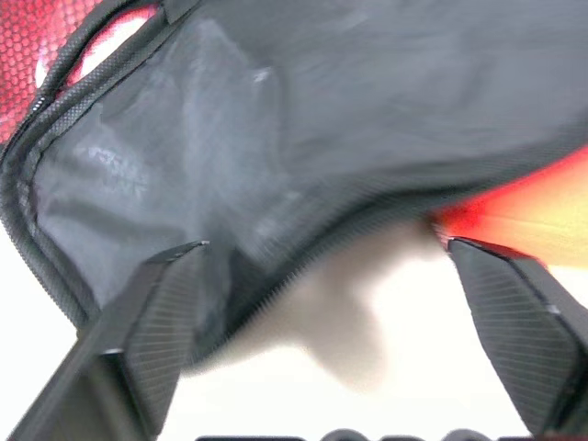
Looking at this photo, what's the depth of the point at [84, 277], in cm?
14.7 cm
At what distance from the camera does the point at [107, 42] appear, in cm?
17.3 cm
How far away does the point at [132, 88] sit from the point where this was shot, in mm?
171 mm
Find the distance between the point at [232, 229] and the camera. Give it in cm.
13.4 cm
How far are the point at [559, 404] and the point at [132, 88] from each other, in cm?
18.9 cm
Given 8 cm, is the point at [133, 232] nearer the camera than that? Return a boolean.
false
